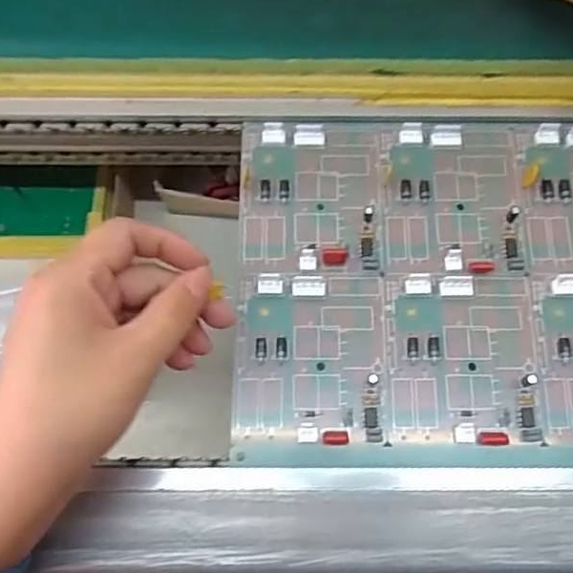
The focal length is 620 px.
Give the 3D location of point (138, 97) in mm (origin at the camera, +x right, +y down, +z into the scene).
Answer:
(-78, -100, 337)

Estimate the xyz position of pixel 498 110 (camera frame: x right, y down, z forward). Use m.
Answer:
(0.114, -0.095, 0.333)

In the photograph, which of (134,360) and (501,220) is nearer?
(134,360)

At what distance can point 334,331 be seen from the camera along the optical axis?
304 mm

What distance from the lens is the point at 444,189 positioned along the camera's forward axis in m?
0.33

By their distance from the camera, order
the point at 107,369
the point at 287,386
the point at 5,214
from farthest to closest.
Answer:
1. the point at 5,214
2. the point at 287,386
3. the point at 107,369

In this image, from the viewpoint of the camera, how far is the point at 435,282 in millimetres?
308

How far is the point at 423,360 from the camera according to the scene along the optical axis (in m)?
0.30

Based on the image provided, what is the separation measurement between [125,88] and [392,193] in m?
0.15

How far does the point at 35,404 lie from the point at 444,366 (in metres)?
0.18

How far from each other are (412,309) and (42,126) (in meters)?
0.22

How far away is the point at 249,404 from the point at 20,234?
20.5cm

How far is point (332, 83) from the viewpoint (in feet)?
1.10

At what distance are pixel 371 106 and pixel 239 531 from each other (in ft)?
0.73

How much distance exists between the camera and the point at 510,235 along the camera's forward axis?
0.32 m

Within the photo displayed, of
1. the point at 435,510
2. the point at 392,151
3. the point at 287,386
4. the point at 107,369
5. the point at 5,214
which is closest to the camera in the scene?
the point at 107,369

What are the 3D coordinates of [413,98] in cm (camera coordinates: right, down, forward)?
(6.8, -10.1, 33.5)

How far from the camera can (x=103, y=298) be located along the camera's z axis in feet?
0.81

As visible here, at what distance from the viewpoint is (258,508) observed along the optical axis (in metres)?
0.27

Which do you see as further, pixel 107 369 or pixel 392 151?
pixel 392 151

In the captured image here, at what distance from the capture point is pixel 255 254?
31.8 centimetres

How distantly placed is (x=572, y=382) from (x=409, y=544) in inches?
4.34
